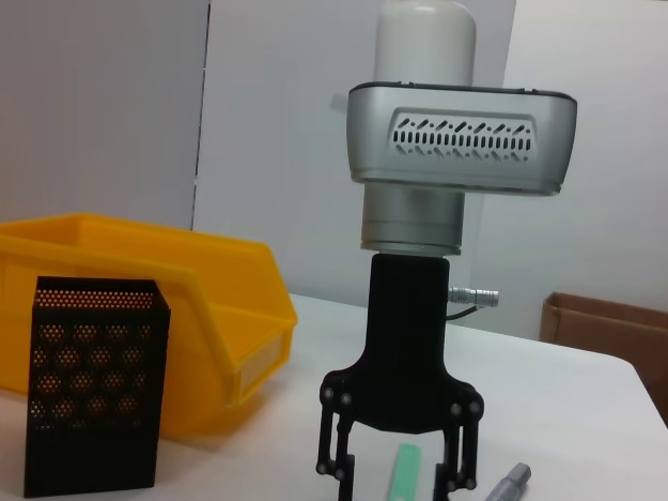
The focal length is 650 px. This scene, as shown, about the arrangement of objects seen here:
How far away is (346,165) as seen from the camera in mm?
881

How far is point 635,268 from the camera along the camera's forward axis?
8.819 ft

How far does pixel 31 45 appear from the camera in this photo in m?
0.59

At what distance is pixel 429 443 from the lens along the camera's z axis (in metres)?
0.49

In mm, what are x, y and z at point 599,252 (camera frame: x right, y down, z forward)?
(1083, 7, 2698)

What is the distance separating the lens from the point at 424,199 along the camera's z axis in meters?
0.30

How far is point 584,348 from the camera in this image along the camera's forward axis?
2.49m

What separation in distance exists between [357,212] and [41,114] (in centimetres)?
41.6

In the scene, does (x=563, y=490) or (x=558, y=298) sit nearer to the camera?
(x=563, y=490)

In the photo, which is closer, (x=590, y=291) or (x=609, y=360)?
(x=609, y=360)

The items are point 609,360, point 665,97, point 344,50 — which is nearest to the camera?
point 609,360

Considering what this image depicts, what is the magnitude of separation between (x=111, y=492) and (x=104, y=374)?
0.07 m

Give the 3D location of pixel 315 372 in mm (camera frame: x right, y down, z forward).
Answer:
(-17, 114, 609)

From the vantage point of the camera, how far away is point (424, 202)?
0.30 metres

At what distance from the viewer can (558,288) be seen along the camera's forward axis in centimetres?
274.0

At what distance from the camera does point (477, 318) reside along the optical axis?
9.305ft

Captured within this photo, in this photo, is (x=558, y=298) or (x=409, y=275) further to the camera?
(x=558, y=298)

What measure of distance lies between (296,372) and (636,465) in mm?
288

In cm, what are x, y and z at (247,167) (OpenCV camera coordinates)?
(-12.2, -11.7, 91.3)

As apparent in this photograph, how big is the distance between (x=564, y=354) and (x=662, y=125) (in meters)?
2.15

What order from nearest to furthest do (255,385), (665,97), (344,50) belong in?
(255,385)
(344,50)
(665,97)

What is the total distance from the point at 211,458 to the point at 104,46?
1.536ft

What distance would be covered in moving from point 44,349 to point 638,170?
2.67m
